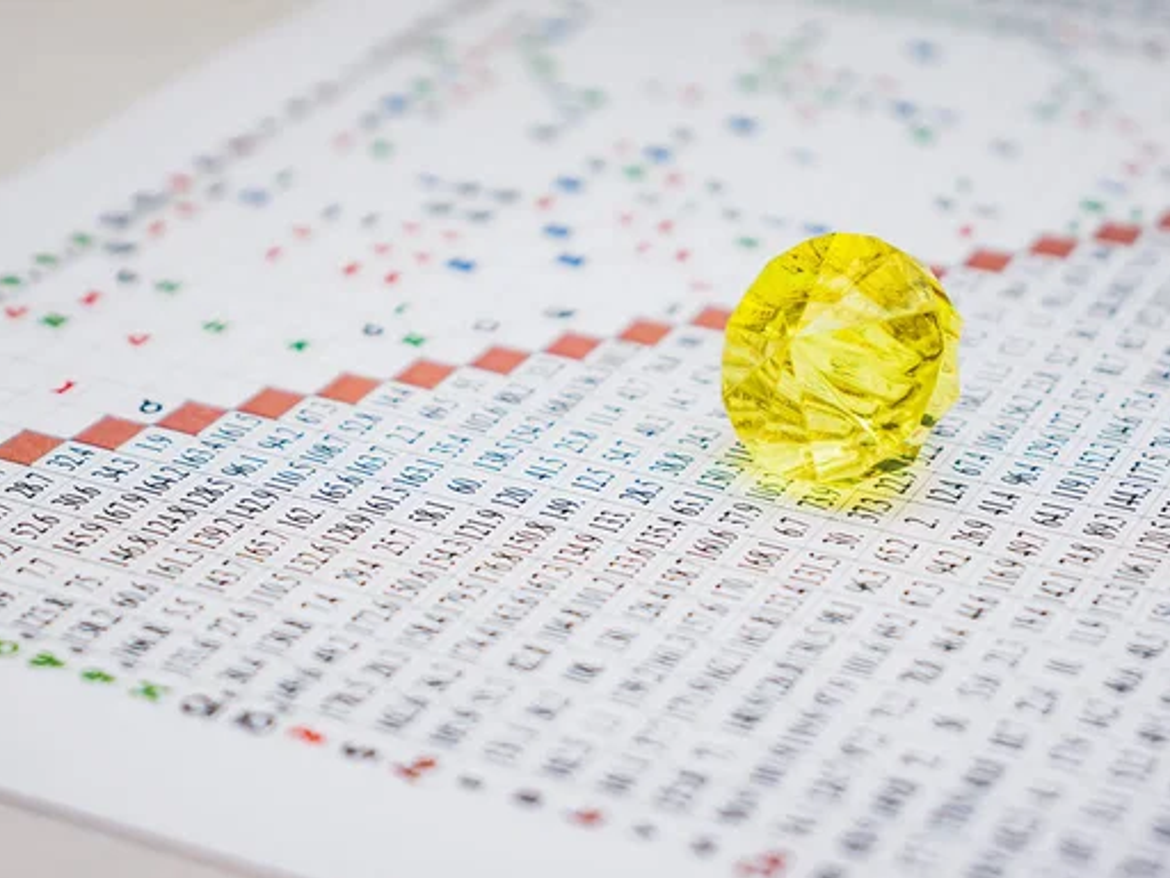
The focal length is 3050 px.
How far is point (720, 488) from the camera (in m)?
0.247
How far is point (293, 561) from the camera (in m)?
0.238
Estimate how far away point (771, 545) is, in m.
0.239
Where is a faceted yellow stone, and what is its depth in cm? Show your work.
Position in the image: (839, 360)
Opposite edges: (771, 469), (906, 254)
Apparent size = sqrt((906 - 771)^2 + (469 - 254)^2) = 254 px
Actual size: about 2.0 cm
Depth = focal length * actual size / apparent size = 3050 * 2.0 / 254 = 24.0 cm
